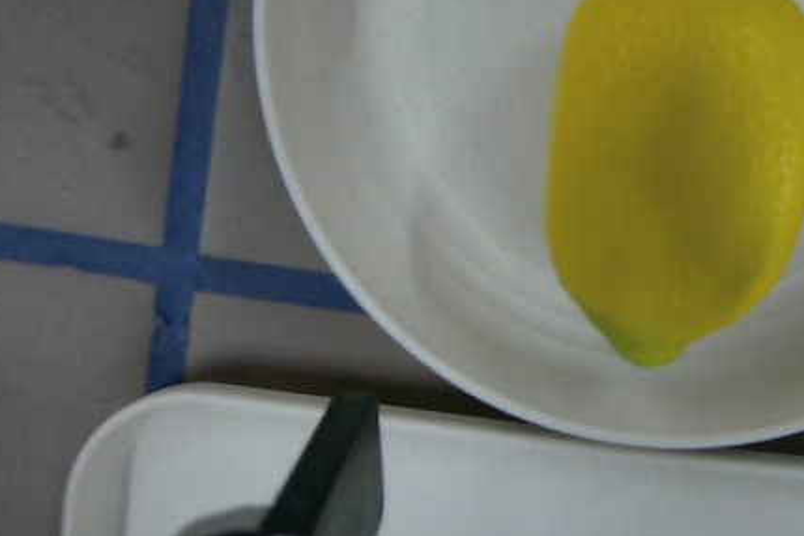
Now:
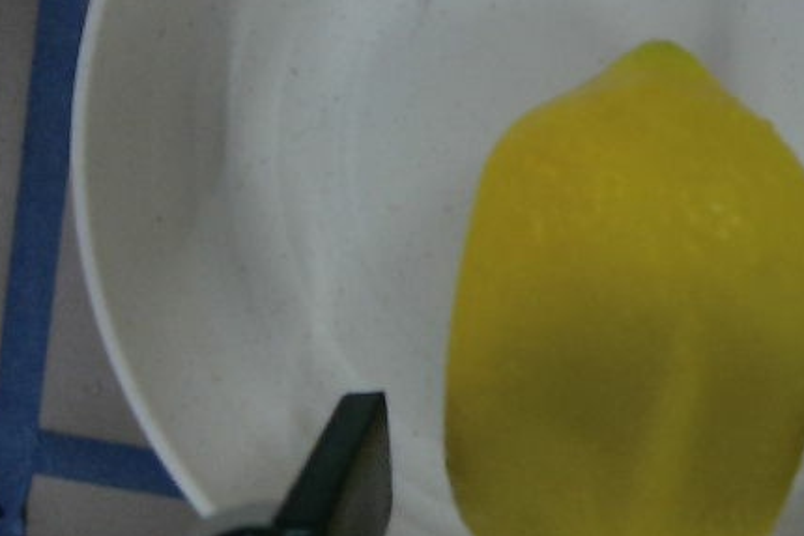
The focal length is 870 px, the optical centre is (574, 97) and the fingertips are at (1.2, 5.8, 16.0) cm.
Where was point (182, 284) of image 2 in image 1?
[327, 127]
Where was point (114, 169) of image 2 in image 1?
[283, 34]
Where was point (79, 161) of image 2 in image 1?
[260, 24]
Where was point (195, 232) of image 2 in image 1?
[335, 88]
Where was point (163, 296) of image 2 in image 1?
[315, 135]
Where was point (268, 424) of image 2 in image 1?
[392, 237]
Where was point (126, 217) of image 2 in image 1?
[290, 72]
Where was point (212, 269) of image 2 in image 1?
[348, 117]
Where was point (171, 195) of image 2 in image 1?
[318, 58]
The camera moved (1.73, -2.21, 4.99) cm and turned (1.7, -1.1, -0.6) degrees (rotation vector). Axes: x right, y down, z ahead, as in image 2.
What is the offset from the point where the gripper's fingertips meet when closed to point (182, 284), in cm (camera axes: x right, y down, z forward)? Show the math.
Same point in image 1: (327, 127)
Lens distortion: small
With the camera's turn undone = (327, 127) rotated by (-1.7, 1.1, 0.6) degrees = (344, 150)
Disparity in x = 344 - 182 = 162 px
Pixels from centre = 344 - 574 = -230 px
Depth = (focal length × move right - pixels from centre × move ahead) / disparity = (870 × 1.73 - (-230) × 4.99) / 162 = (1505.1 - (-1147.7)) / 162 = 2652.8 / 162 = 16.4 cm
Right of the camera = (x - centre x) × depth / focal length = (182 - 574) × 16.4 / 870 = -7.4 cm
Down from the camera = (y - centre y) × depth / focal length = (284 - 97) × 16.4 / 870 = 3.5 cm
Offset = (right, down, depth) - fingertips = (-7.4, 3.5, 16.4) - (1.2, 5.8, 16.0) = (-8.6, -2.3, 0.4) cm
If I closed now, would that point be between the fingertips? no
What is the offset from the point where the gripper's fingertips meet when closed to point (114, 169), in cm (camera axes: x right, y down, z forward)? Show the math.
Same point in image 1: (283, 34)
Lens distortion: small
With the camera's turn undone = (283, 34) rotated by (-1.7, 1.1, 0.6) degrees = (302, 57)
Disparity in x = 302 - 114 = 188 px
Pixels from centre = 302 - 574 = -272 px
Depth = (focal length × move right - pixels from centre × move ahead) / disparity = (870 × 1.73 - (-272) × 4.99) / 188 = (1505.1 - (-1357.28)) / 188 = 2862.38 / 188 = 15.2 cm
Right of the camera = (x - centre x) × depth / focal length = (114 - 574) × 15.2 / 870 = -8.0 cm
Down from the camera = (y - centre y) × depth / focal length = (169 - 97) × 15.2 / 870 = 1.3 cm
Offset = (right, down, depth) - fingertips = (-8.0, 1.3, 15.2) - (1.2, 5.8, 16.0) = (-9.2, -4.5, -0.8) cm
If I closed now, would that point be between the fingertips? no
